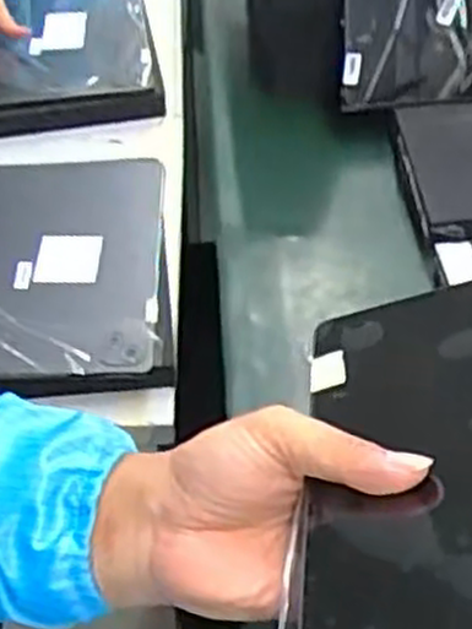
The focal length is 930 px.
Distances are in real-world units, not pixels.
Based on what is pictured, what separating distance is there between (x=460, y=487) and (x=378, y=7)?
395 millimetres

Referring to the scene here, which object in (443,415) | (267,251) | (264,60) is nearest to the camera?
(443,415)

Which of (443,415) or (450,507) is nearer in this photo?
(450,507)

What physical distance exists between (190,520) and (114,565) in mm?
42

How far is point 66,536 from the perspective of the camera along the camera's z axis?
39.0 centimetres

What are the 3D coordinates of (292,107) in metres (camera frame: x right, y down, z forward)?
(0.041, -0.152, 0.709)

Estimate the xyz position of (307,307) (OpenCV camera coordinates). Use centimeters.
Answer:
(4.4, -0.4, 58.0)

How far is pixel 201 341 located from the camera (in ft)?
3.55

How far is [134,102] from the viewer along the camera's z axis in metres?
0.91

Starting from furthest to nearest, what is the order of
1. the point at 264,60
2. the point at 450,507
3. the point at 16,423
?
the point at 264,60 → the point at 16,423 → the point at 450,507

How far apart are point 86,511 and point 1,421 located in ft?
0.20

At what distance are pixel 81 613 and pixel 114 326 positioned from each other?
30.5 cm

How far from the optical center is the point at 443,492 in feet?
1.16

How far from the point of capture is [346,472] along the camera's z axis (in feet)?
1.16

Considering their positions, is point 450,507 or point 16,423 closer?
point 450,507

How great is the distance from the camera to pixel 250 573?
368 millimetres

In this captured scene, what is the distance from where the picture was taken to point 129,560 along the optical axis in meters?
0.38

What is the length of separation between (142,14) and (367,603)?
0.82 meters

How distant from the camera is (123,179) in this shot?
815 millimetres

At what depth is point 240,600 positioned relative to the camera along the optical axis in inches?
14.35

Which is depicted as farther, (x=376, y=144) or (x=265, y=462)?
(x=376, y=144)

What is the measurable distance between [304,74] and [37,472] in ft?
1.32

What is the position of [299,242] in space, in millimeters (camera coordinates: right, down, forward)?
(42, -47, 626)
